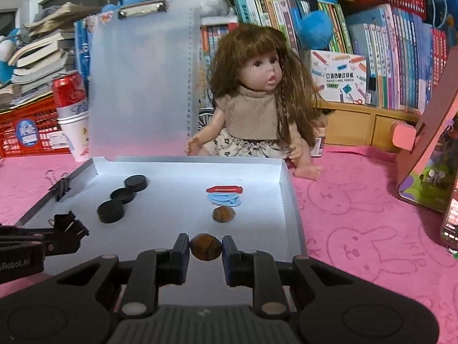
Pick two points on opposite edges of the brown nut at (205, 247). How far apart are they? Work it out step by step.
Real size ≈ 1.6 cm
Edge pixels: (205, 233), (205, 261)
Apparent size = 261 − 233 = 28 px
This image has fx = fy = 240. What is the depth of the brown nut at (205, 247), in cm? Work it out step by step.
Distance = focal length × real size / apparent size = 240 × 1.6 / 28 = 13.7 cm
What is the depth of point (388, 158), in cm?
35.3
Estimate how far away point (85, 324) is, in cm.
4.6
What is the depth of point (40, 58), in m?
0.388
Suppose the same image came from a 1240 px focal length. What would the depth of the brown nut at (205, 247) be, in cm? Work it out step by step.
Distance = focal length × real size / apparent size = 1240 × 1.6 / 28 = 70.9 cm
